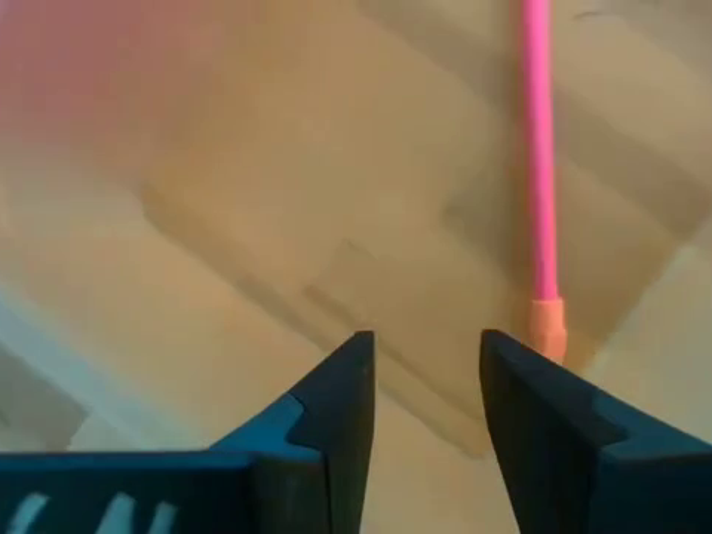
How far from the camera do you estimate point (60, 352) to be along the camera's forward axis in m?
0.192

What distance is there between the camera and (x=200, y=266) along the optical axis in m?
0.179

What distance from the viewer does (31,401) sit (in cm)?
19.6

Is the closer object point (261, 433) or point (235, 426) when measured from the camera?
point (261, 433)

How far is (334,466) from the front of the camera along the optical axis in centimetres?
6.2

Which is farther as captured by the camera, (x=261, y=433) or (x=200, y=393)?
(x=200, y=393)

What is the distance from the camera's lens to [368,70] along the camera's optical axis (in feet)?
0.532

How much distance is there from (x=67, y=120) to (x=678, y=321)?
8.97 inches

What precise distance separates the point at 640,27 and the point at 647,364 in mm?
111

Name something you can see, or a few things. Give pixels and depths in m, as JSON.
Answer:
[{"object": "pink pencil", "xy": [540, 165], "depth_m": 0.152}]

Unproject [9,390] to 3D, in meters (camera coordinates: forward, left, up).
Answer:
(0.197, 0.136, -0.049)

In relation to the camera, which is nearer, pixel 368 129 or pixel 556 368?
pixel 556 368

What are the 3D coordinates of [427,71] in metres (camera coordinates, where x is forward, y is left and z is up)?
(0.159, -0.024, 0.065)

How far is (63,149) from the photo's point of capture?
0.184 m

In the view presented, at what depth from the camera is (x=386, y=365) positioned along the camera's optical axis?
0.563 feet

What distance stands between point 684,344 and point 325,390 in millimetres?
141

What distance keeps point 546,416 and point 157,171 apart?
6.22 inches

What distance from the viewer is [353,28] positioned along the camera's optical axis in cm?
16.2
